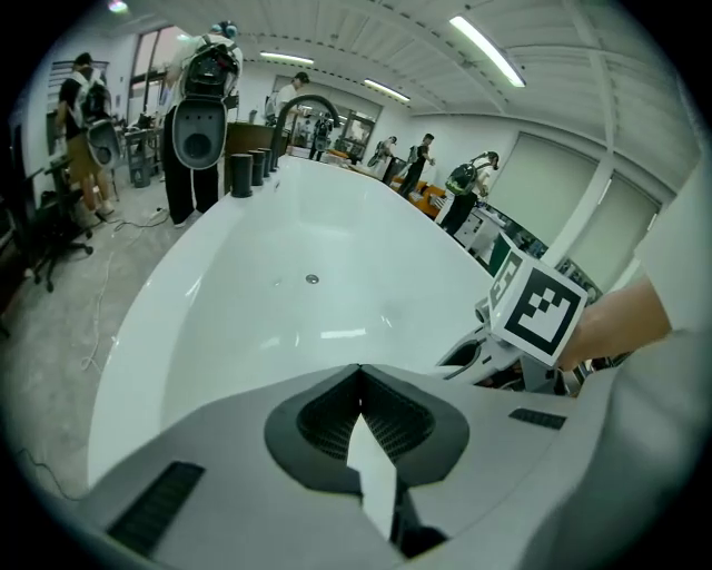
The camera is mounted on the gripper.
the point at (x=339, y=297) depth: 77.9 centimeters.
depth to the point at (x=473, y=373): 13.7 centimeters.
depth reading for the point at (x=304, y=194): 103.8 centimeters.
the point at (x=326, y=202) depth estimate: 110.6 centimeters.
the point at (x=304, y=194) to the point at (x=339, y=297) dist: 78.1 centimeters.
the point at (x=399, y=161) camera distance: 396.4 centimeters.
